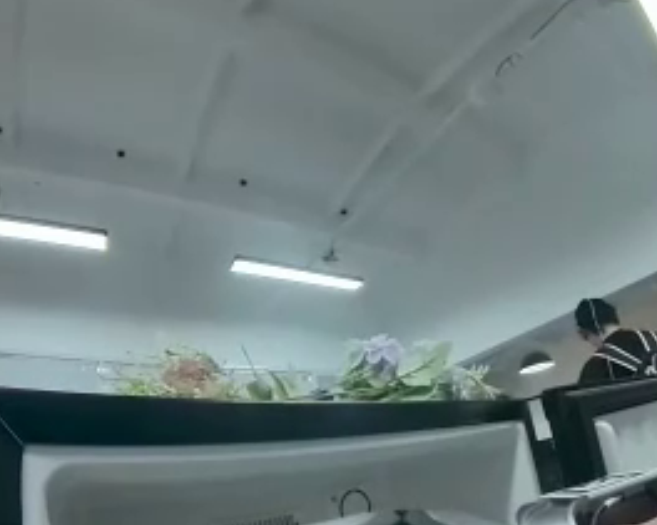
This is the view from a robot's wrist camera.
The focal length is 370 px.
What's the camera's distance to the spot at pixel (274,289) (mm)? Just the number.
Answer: 5144
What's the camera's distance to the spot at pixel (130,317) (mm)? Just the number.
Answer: 4329
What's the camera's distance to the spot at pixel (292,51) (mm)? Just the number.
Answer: 2892
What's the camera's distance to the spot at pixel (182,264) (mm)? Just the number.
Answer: 4818
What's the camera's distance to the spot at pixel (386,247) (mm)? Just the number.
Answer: 4764
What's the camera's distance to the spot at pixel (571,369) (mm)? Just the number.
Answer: 4041
